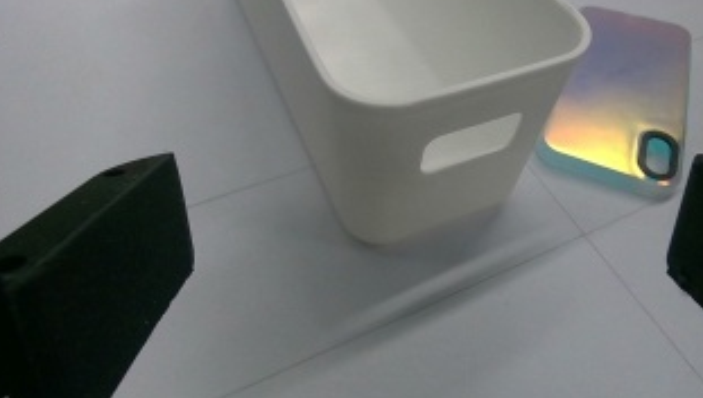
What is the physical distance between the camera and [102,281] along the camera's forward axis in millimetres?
70

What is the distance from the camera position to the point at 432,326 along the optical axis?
19.9cm

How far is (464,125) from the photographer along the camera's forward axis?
0.532 ft

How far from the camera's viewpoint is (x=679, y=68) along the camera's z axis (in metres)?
0.290

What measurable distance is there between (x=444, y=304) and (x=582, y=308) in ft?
0.196

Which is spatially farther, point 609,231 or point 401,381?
point 609,231

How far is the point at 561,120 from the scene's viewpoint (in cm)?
25.8

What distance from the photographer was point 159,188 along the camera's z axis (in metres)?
0.085

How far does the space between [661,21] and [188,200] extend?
320mm

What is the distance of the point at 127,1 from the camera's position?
344 mm

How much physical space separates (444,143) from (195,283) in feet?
0.457

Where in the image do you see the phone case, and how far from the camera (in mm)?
(625,100), 272 mm

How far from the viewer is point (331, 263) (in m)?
0.219

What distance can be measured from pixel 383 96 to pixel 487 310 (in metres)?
0.138

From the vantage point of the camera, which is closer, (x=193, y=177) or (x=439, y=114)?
(x=439, y=114)

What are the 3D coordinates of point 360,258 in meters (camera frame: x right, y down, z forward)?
(0.005, 0.027, 0.219)

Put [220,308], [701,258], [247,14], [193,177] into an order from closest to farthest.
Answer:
[701,258] < [220,308] < [193,177] < [247,14]

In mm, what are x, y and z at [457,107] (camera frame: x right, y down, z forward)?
(34, -29, 152)
